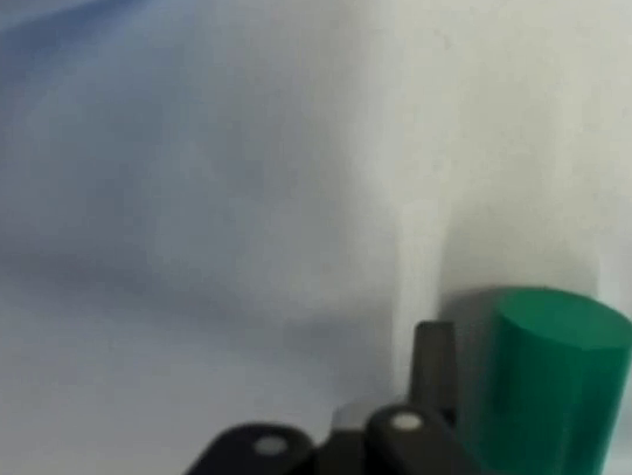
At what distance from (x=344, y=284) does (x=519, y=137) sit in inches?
1.93

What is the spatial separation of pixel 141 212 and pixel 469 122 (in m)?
0.072

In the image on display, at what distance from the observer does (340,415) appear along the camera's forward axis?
19.0 centimetres

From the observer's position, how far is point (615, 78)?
16.7cm

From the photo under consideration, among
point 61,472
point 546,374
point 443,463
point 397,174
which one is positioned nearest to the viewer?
point 443,463

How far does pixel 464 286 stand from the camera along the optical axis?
183 millimetres

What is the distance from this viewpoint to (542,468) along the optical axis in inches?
6.36

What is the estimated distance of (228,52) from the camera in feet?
0.585

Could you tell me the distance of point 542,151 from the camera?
173mm

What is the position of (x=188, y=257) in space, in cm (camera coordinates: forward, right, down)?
(19.1, -2.7, 0.5)

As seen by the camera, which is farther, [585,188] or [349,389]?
[349,389]

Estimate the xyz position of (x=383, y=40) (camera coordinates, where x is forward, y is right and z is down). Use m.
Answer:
(0.172, 0.014, -0.039)

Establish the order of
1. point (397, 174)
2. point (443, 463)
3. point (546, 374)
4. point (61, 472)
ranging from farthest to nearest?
point (61, 472)
point (397, 174)
point (546, 374)
point (443, 463)

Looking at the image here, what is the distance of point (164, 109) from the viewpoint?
18.3 cm

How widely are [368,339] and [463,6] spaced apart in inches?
2.89

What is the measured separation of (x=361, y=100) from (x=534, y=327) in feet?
0.189

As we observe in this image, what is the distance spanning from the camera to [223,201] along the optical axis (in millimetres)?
187

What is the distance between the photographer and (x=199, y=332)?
196 millimetres

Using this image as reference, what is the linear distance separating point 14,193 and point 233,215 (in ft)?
0.152

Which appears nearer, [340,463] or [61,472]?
[340,463]

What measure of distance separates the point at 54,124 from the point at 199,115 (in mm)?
30

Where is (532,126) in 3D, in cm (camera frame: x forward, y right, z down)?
(17.2, 4.4, -2.3)
